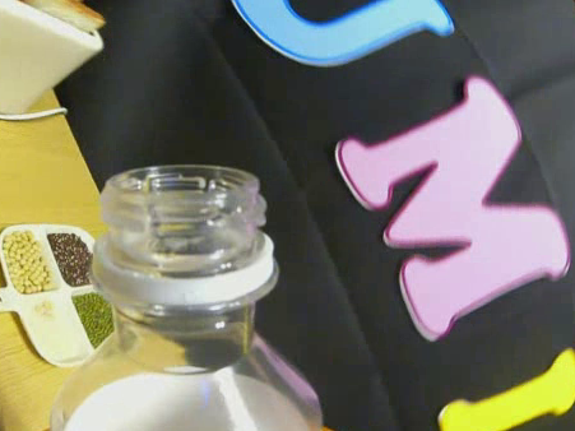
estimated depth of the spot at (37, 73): 0.375 m
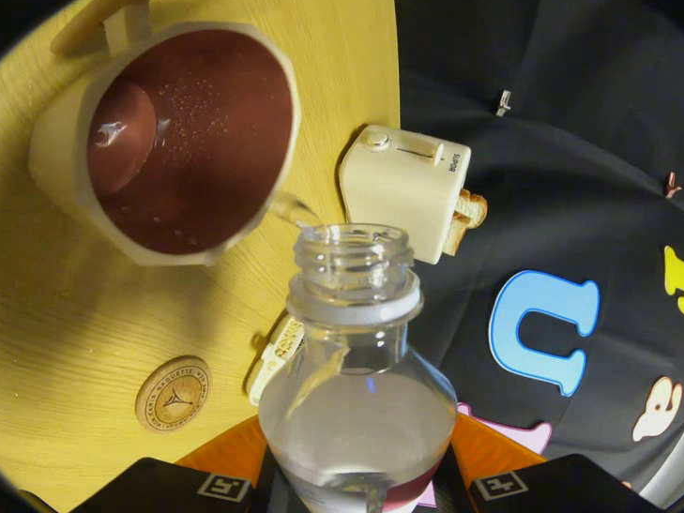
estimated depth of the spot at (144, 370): 0.181 m
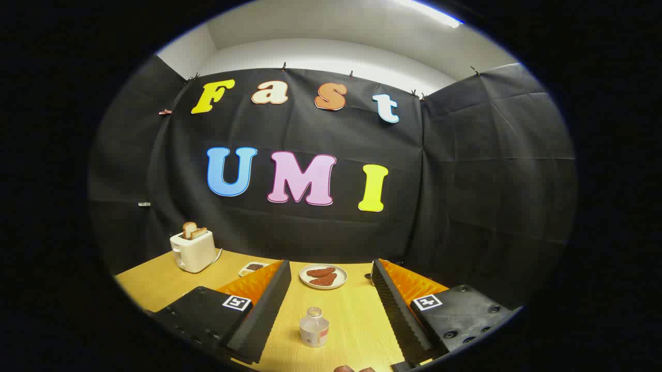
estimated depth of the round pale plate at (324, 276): 0.625 m
